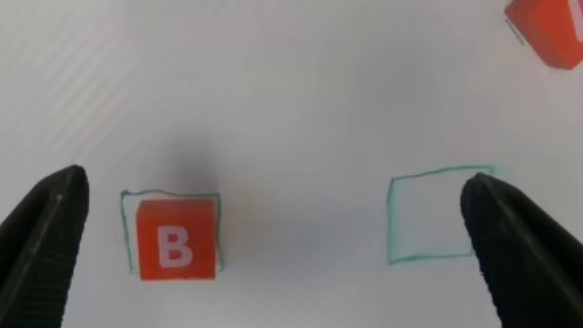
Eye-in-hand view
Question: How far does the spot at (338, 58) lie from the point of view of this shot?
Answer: 7.8 inches

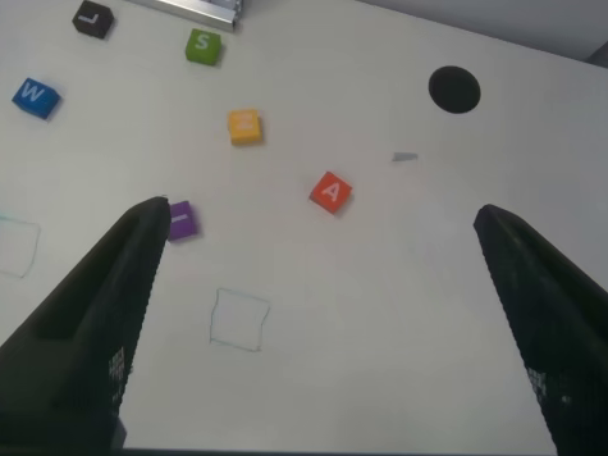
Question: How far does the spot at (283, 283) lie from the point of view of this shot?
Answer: 15.5 inches

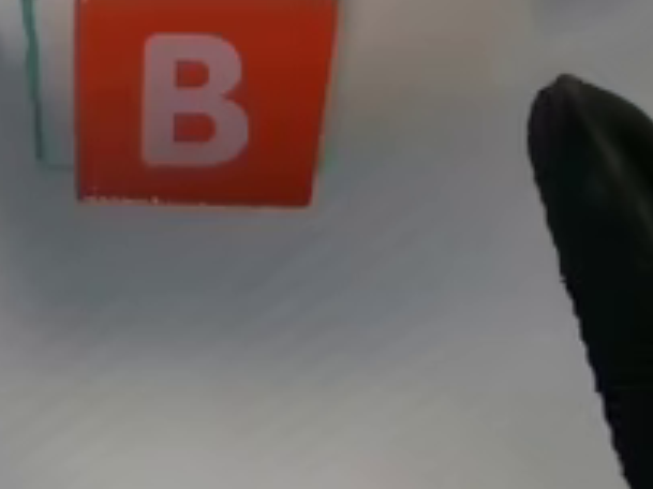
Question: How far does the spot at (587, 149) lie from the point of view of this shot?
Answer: 4.4 inches

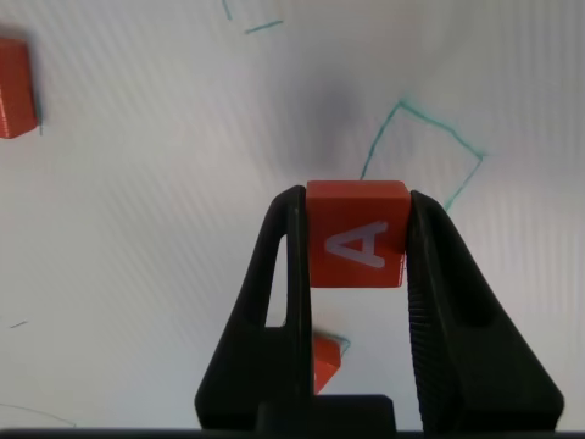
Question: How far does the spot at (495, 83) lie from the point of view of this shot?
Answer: 5.2 inches

